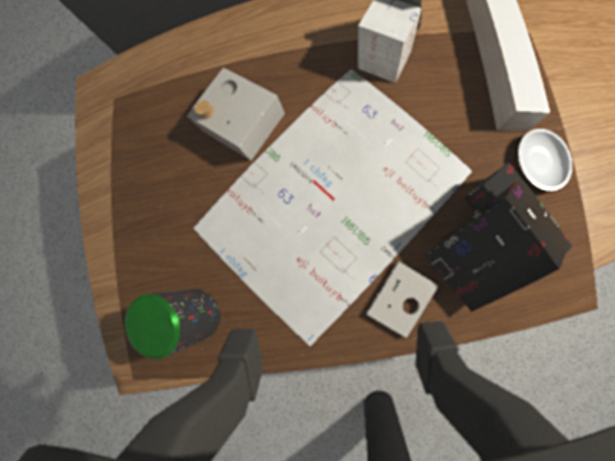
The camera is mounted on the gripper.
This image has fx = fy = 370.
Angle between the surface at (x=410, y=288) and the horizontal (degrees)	0 degrees
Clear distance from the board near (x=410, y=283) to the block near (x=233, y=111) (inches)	8.8 inches
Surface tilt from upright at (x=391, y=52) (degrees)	1 degree
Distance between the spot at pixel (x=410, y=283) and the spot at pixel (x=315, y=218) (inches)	5.4 inches
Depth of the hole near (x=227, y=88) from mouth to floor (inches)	0.3 inches
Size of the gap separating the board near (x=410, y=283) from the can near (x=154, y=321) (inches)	7.1 inches
